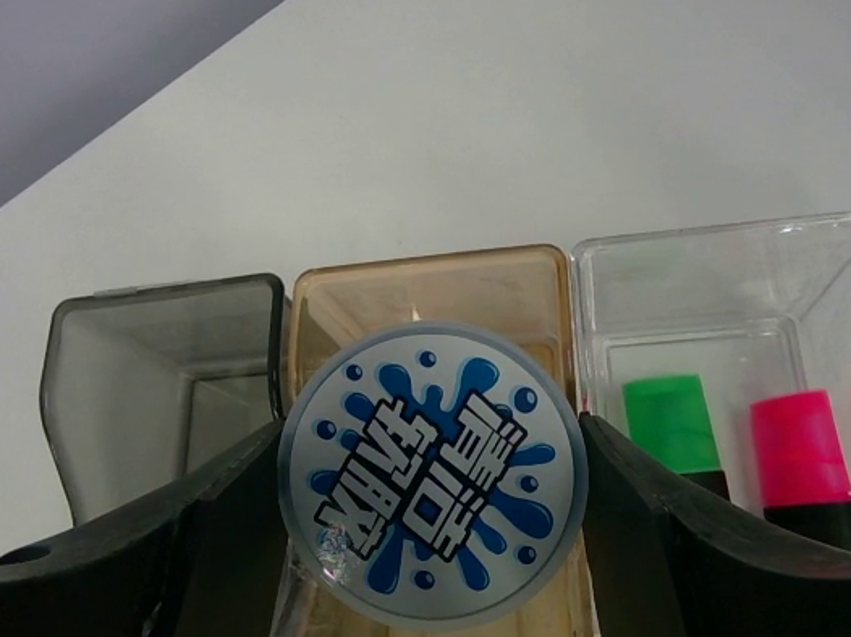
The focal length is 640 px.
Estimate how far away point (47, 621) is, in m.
0.057
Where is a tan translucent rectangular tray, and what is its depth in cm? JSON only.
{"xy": [424, 264], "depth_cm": 19.1}
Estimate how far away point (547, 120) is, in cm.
27.1
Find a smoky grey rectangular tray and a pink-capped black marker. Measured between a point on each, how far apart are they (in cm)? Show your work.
Smoky grey rectangular tray: at (149, 359), depth ≈ 23.4 cm
Pink-capped black marker: at (796, 442), depth ≈ 19.0 cm
Difference across the image ≈ 21.6 cm
Depth difference = 23.4 − 19.0 = 4.4 cm
Distance = √(difference across the image² + depth difference²) = √(21.6² + 4.4²) = 22.0 cm
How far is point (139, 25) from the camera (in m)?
0.309
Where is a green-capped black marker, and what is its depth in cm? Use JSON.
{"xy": [670, 422], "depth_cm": 20.3}
